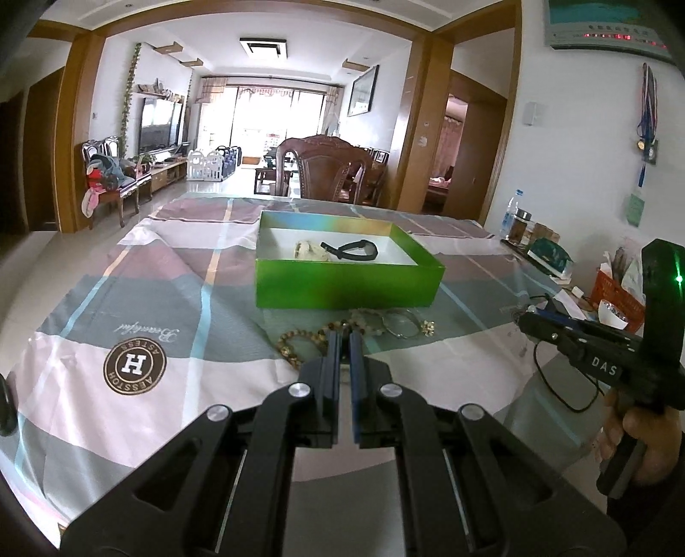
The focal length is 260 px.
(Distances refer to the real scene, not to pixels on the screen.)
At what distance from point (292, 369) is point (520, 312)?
46.2cm

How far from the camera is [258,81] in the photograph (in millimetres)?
4398

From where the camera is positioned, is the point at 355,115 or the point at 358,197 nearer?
the point at 358,197

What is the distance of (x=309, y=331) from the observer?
311 mm

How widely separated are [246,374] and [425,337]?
0.235 metres

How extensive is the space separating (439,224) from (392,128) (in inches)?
92.88

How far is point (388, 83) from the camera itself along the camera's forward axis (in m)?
2.794

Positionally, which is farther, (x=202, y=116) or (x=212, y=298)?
(x=202, y=116)

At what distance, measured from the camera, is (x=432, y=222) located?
914 mm

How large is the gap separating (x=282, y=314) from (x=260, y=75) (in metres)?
6.087

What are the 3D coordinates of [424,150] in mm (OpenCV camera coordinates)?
(762, -1151, 2222)

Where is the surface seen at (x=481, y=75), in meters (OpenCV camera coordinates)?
(1.492, -2.127, 1.952)

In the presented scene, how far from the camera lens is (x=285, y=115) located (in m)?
4.920

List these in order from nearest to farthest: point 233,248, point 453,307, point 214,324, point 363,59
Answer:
point 214,324, point 453,307, point 233,248, point 363,59

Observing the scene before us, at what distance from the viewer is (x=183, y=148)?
4297 millimetres

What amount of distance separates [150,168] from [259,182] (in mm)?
1745

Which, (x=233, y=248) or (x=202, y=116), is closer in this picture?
(x=233, y=248)

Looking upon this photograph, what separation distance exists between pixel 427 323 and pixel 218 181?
16.008 feet

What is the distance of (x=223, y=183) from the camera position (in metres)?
4.170

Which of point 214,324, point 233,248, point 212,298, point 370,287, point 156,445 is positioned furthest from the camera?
point 233,248

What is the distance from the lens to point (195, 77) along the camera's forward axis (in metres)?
3.786

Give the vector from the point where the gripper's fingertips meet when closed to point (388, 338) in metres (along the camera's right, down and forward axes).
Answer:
(0.058, 0.051, 0.198)

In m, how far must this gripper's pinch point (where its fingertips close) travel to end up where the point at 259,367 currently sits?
0.159

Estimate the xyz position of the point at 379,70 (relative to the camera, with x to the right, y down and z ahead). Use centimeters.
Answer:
(53.6, -302.2, 308.8)

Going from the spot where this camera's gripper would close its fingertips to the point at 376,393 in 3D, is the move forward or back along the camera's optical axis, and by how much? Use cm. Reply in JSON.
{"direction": "back", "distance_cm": 5.8}

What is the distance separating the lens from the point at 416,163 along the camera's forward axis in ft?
7.469

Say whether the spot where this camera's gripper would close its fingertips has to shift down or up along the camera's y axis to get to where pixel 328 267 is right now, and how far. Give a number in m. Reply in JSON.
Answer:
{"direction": "up", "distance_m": 0.041}
